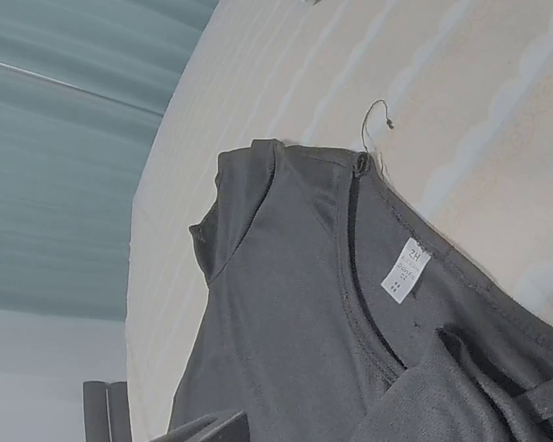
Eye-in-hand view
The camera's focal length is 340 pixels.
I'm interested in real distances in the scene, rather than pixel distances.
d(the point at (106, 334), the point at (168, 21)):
2.2 m
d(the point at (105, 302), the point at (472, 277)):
2.8 m
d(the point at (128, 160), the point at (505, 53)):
1.9 m
